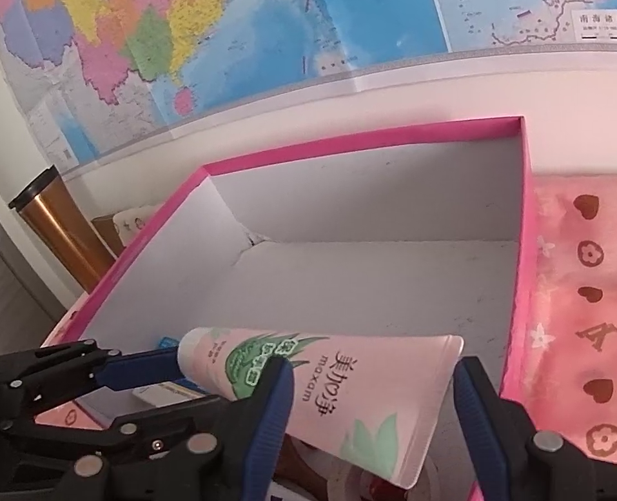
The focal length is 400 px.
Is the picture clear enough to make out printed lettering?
Yes, it is a little soft, but larger lettering such as the brand name on the tube can be read.
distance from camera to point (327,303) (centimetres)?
31.5 cm
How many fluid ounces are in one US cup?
There are 8 US fluid ounces in one US cup.
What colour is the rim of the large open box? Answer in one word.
Pink
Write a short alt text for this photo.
A black robotic gripper is at a maxam tube above an open box, with a map on the wall behind.
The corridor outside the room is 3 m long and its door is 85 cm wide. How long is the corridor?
3 m
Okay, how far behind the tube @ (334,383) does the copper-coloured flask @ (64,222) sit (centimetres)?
34.5 cm
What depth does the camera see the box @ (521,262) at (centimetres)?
13.3 cm
